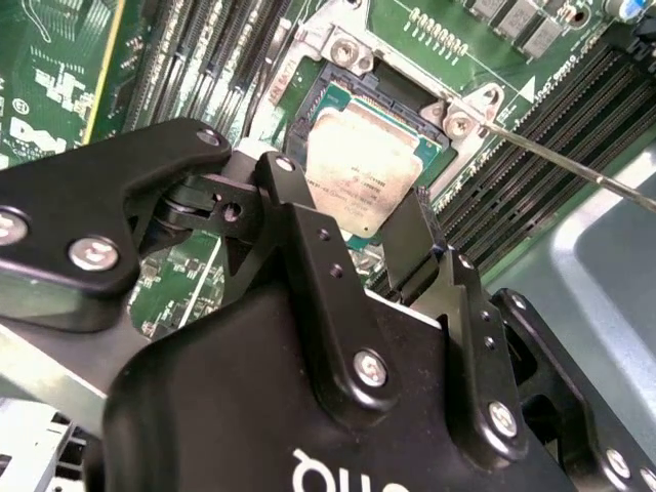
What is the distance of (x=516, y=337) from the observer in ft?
0.382

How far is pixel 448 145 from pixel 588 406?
0.304 ft

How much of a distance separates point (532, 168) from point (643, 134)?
1.56 inches

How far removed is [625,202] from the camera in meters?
0.156

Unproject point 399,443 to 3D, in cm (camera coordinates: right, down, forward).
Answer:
(1.2, 3.2, 6.6)

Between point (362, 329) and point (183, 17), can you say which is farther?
point (183, 17)

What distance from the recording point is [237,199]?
4.23 inches

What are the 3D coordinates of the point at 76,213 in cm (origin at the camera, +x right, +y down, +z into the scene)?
(-4.1, -0.5, 6.6)

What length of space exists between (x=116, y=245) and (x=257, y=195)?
49 millimetres

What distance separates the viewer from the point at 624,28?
0.121 meters

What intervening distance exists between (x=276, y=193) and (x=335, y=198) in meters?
0.057

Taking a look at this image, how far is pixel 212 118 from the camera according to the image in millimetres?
144

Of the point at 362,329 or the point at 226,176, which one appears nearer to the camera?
the point at 362,329

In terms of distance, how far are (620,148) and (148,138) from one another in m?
0.161

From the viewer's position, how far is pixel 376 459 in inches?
2.42

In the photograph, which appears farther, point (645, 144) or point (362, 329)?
point (645, 144)

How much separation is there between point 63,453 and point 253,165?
0.673 feet

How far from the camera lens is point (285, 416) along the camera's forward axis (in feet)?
0.196

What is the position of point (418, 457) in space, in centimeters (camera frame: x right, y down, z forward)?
(1.5, 3.4, 6.5)

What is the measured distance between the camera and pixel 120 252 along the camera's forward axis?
0.065 meters

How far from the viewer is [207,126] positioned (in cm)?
11.3

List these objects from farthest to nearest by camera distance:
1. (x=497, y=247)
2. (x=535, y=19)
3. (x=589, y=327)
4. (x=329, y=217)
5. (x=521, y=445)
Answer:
(x=497, y=247) > (x=589, y=327) > (x=535, y=19) > (x=329, y=217) > (x=521, y=445)

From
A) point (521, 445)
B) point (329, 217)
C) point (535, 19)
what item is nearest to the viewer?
point (521, 445)
